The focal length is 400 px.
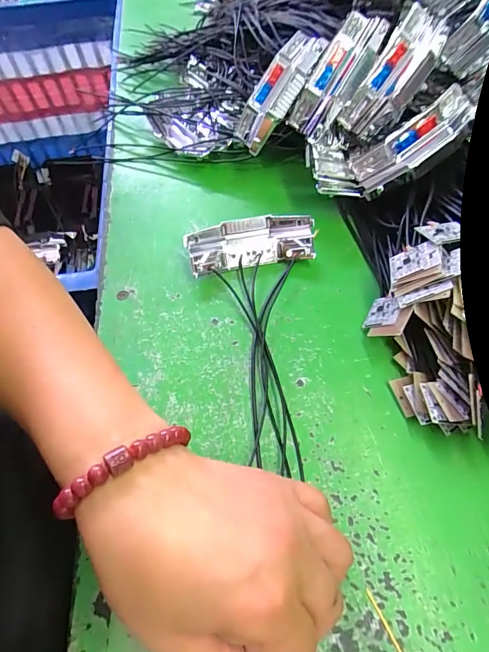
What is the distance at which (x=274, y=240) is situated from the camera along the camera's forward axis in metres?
0.317

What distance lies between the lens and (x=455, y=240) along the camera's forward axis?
258mm

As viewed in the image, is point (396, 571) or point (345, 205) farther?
point (345, 205)

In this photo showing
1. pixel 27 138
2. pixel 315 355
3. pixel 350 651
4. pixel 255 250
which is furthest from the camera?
pixel 27 138

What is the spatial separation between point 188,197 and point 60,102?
0.643 meters

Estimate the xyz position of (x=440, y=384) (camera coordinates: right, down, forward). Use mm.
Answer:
(118, 35, 240)

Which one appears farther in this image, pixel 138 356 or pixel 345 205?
pixel 345 205

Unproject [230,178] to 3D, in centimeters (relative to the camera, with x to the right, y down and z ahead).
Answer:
(-1.4, -14.0, 38.1)

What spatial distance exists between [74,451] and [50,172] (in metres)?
0.909

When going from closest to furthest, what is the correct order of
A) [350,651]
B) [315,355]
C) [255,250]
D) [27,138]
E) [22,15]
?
[350,651] < [315,355] < [255,250] < [22,15] < [27,138]

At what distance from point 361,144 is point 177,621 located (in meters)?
0.328

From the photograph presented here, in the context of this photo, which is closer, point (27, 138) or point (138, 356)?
point (138, 356)

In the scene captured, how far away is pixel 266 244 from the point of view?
31.8 cm

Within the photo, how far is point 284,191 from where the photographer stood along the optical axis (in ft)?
1.196

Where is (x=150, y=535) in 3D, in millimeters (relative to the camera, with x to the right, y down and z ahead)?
(-36, 80, 153)

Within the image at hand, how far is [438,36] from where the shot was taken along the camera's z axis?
0.962ft

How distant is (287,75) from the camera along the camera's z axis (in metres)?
0.319

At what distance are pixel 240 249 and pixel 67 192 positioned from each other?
30.56 inches

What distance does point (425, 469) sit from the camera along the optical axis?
23.6 cm

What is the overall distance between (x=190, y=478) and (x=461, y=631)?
0.156 meters

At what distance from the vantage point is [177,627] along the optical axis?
15.2cm

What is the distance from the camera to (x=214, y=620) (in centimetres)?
14.8

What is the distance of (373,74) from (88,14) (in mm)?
615
